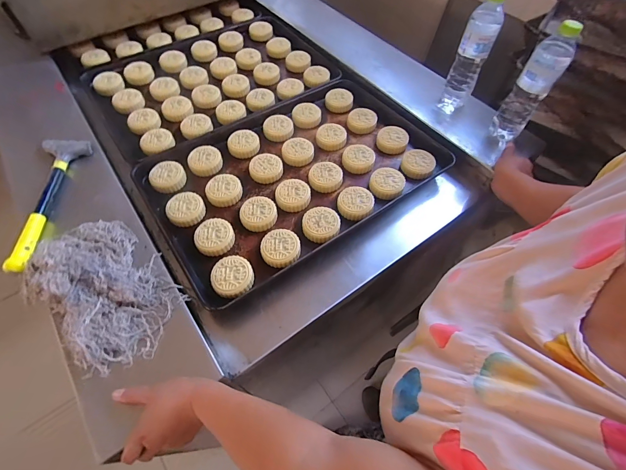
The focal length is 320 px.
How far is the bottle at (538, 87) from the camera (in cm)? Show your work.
Opposite edges: (577, 20), (492, 137)
Actual size ≈ 29.4 cm
Size in the image = √((577 − 492)² + (137 − 20)²) = 145 px
Depth = focal length × actual size ÷ size in the image = 320 × 29.4 ÷ 145 = 64.9 cm
